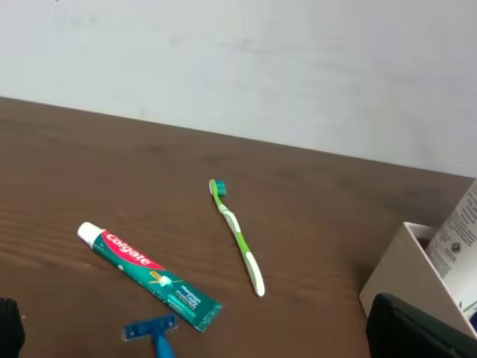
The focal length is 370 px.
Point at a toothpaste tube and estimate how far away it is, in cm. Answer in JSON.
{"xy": [197, 307], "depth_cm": 29.4}
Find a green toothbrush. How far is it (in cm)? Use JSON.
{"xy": [217, 186], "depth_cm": 45.4}
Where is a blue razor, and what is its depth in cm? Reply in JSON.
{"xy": [152, 327], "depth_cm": 28.0}
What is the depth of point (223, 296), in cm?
32.2
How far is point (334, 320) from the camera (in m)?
0.321
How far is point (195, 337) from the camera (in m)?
0.283
